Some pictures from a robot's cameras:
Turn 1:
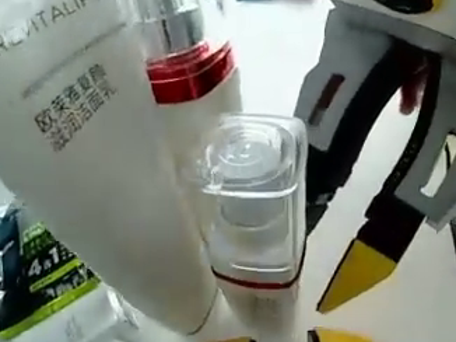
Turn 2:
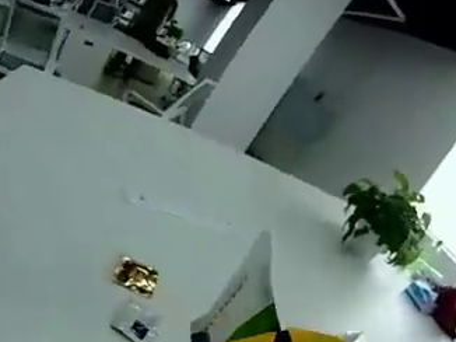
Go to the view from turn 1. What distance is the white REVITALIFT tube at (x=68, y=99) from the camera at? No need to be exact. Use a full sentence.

Seen from the camera, the white REVITALIFT tube at (x=68, y=99) lies at a depth of 5 cm.

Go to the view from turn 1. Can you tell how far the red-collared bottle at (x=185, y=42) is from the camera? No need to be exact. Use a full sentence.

From the lens, the red-collared bottle at (x=185, y=42) is about 9 cm away.

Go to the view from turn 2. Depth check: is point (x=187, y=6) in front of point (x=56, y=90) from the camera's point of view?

no

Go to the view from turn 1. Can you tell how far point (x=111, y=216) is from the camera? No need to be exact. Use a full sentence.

The depth of point (x=111, y=216) is 7 cm.

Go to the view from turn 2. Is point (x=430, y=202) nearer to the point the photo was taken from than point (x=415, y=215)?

no

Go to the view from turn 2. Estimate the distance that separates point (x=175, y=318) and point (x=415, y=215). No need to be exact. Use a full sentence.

As the crow flies, point (x=175, y=318) to point (x=415, y=215) is 95 cm.

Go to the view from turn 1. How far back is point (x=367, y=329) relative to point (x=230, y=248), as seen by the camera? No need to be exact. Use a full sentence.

How much farther point (x=367, y=329) is than point (x=230, y=248) from the camera: 5 cm.

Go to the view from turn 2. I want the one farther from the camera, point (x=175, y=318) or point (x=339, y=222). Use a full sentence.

Given point (x=175, y=318) and point (x=339, y=222), the farther one from the lens is point (x=339, y=222).

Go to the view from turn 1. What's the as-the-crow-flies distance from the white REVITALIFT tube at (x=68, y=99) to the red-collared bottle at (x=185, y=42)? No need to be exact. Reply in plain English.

Straight-line distance, the white REVITALIFT tube at (x=68, y=99) to the red-collared bottle at (x=185, y=42): 5 cm.

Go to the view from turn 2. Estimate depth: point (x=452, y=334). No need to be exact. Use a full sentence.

The distance from the camera to point (x=452, y=334) comes out to 82 cm.

